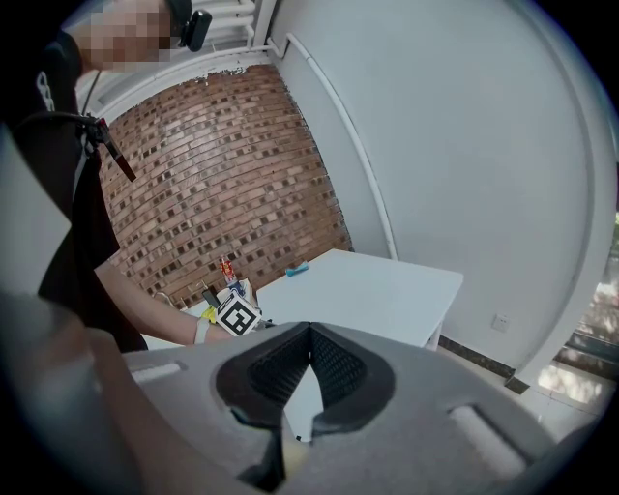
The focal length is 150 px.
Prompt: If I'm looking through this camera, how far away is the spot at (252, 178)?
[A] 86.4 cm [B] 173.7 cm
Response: [A] 86.4 cm

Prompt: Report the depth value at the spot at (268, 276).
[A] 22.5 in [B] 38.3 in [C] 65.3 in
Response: [B] 38.3 in

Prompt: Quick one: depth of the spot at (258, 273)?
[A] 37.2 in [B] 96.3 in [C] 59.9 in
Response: [A] 37.2 in

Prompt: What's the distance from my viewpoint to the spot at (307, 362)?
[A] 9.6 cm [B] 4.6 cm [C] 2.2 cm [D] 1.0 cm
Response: [A] 9.6 cm

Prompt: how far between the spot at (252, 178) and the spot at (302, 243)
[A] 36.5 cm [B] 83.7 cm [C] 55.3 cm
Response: [C] 55.3 cm

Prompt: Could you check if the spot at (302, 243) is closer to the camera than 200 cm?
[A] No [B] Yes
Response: [B] Yes

